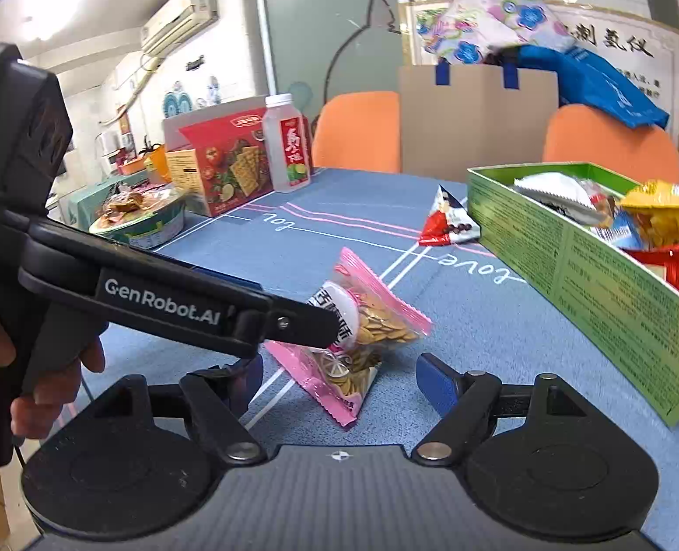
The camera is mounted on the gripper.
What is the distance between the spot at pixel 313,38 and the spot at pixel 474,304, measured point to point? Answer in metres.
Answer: Around 1.32 metres, point to point.
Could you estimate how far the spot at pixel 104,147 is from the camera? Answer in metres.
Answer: It's about 2.74 metres away.
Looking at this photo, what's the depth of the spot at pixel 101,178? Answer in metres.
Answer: About 2.93 metres.
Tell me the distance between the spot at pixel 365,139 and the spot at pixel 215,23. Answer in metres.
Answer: I get 1.29 metres.
